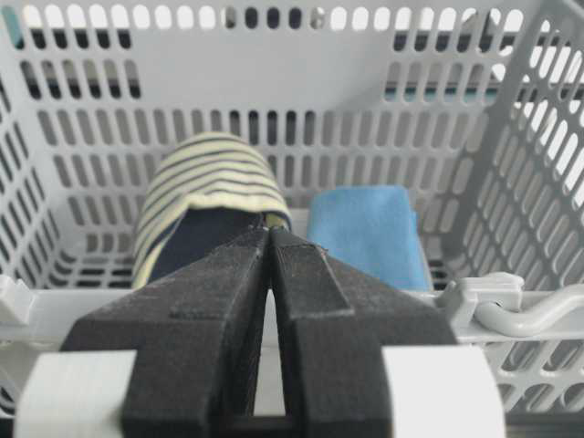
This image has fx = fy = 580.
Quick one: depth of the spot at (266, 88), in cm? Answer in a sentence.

In this image, the depth of the spot at (266, 88) is roughly 47.5 cm.

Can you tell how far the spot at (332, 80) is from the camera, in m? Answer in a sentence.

The distance from the camera to the spot at (332, 80) is 0.473 m.

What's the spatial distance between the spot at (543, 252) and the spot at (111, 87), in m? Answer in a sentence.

Going straight from the spot at (543, 252) to the spot at (111, 87) covers 0.354 m.

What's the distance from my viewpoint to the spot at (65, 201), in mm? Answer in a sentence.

The estimated depth of the spot at (65, 201) from the camera is 526 mm.

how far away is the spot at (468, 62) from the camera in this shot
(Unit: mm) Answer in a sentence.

In camera coordinates, the spot at (468, 62) has a depth of 462 mm.

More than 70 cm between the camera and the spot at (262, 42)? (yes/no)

No.

